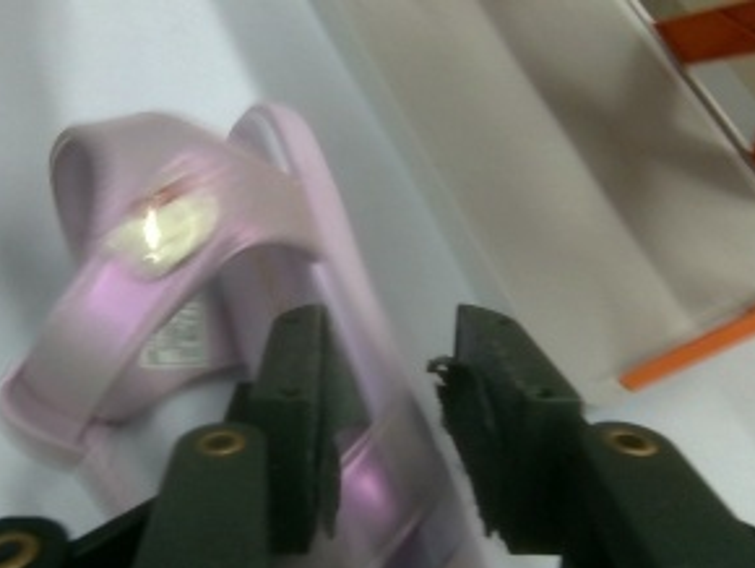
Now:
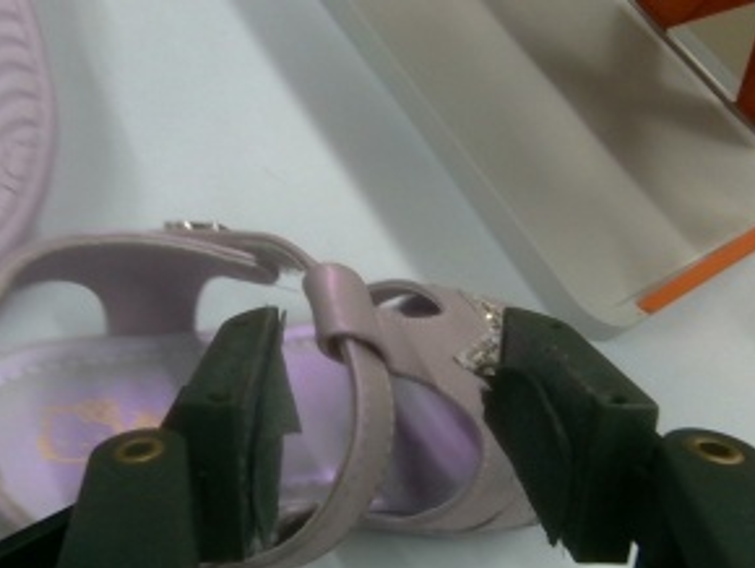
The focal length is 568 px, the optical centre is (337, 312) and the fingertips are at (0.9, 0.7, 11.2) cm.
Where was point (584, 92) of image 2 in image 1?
[589, 129]
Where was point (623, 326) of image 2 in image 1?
[600, 405]
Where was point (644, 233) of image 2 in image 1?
[635, 294]
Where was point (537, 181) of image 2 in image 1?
[525, 228]
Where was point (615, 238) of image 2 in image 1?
[603, 299]
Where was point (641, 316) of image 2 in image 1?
[622, 395]
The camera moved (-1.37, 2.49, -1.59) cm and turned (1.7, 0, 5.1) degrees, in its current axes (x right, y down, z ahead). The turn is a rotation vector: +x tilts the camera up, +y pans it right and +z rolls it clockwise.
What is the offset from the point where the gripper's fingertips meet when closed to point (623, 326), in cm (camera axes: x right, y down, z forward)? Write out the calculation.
Same point in image 1: (600, 405)
Lens distortion: small
Corrected for the turn = (600, 405) rotated by (-1.7, 0, -5.1) degrees = (609, 398)
Shift in y = 398 - 326 = 72 px
Pixels from centre = 398 - 312 = 86 px
Depth = (focal length * move down - pixels from centre * move ahead) / shift = (568 * 2.49 - 86 * (-1.59)) / 72 = (1414.32 - (-136.74)) / 72 = 1551.06 / 72 = 21.5 cm
Right of the camera = (x - centre x) * depth / focal length = (623 - 337) * 21.5 / 568 = 10.8 cm
Down from the camera = (y - centre y) * depth / focal length = (326 - 312) * 21.5 / 568 = 0.5 cm
From the fingertips = (right, down, depth) - fingertips = (10.8, 0.5, 21.5) - (0.9, 0.7, 11.2) = (9.9, -0.2, 10.3) cm
If I closed now, would that point be between the fingertips? no
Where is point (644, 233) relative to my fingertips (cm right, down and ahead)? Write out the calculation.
Same point in image 1: (635, 294)
Lens distortion: small
Corrected for the turn = (635, 294) rotated by (-1.7, 0, -5.1) degrees = (633, 284)
Shift in y = 284 - 233 = 51 px
Pixels from centre = 284 - 312 = -28 px
Depth = (focal length * move down - pixels from centre * move ahead) / shift = (568 * 2.49 - (-28) * (-1.59)) / 51 = (1414.32 - 44.52) / 51 = 1369.8 / 51 = 26.9 cm
Right of the camera = (x - centre x) * depth / focal length = (644 - 337) * 26.9 / 568 = 14.5 cm
Down from the camera = (y - centre y) * depth / focal length = (233 - 312) * 26.9 / 568 = -3.7 cm
From the fingertips = (right, down, depth) - fingertips = (14.5, -3.7, 26.9) - (0.9, 0.7, 11.2) = (13.6, -4.4, 15.7) cm
If I closed now, would that point be between the fingertips? no
